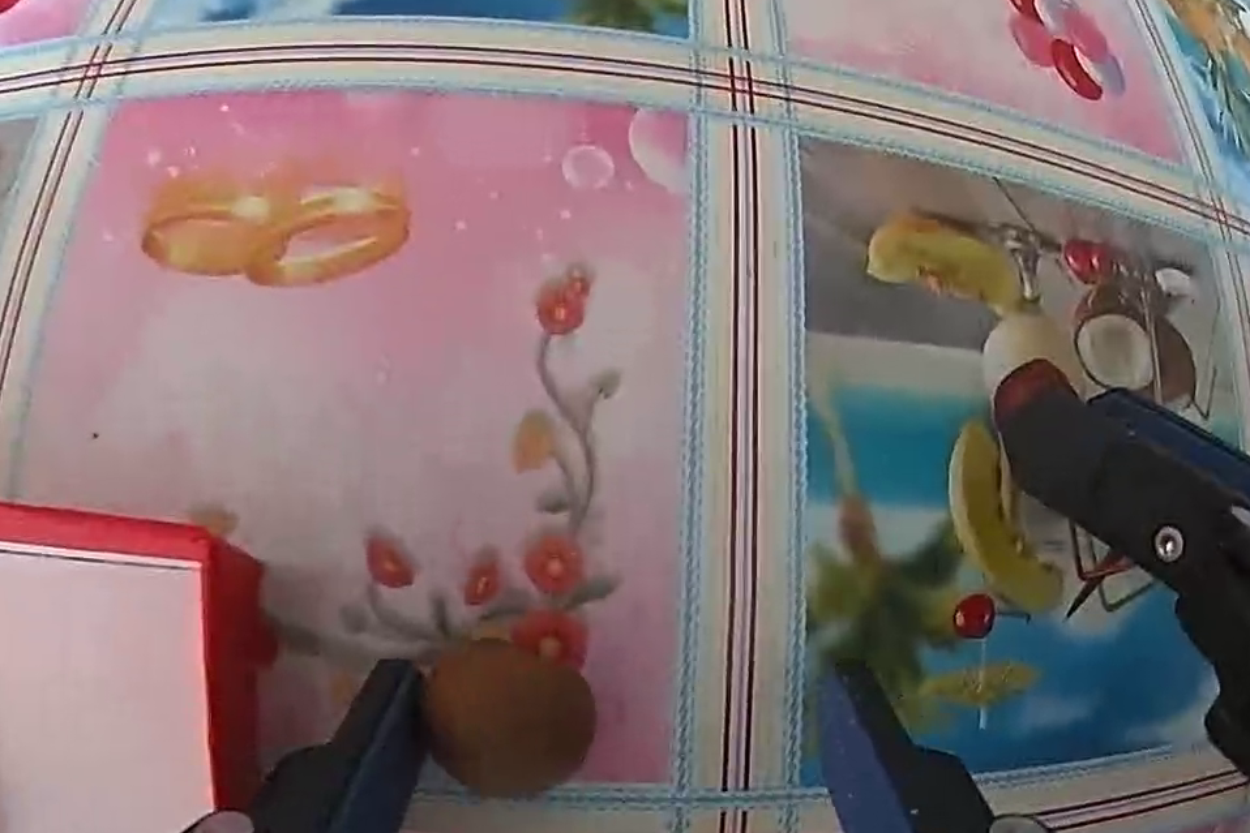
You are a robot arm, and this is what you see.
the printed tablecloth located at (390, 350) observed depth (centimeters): 12.7
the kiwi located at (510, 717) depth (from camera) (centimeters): 10.7
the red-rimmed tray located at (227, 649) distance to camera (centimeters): 9.8
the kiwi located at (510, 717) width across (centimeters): 2.4
